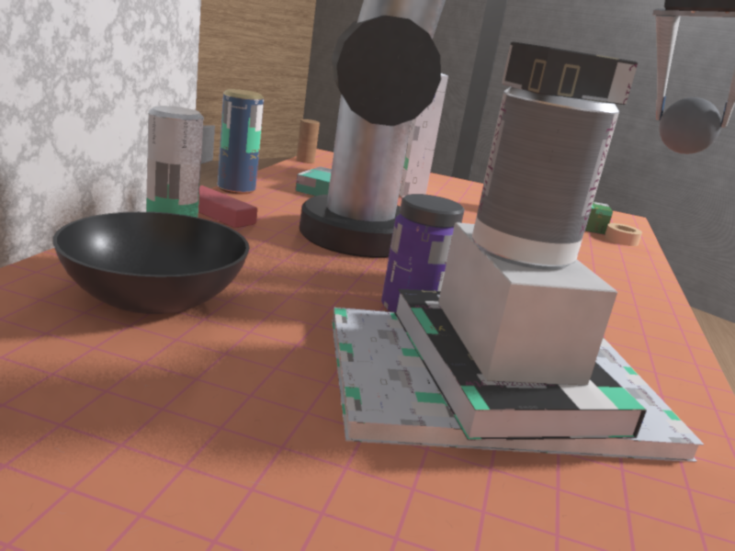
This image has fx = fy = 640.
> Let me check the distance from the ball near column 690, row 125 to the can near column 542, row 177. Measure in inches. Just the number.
17.3
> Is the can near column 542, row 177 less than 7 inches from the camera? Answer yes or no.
No
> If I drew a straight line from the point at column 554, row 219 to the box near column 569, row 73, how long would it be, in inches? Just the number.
3.5
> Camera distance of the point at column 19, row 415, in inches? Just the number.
14.8
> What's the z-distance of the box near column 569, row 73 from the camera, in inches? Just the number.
15.2
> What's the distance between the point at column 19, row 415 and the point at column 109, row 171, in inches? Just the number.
31.7
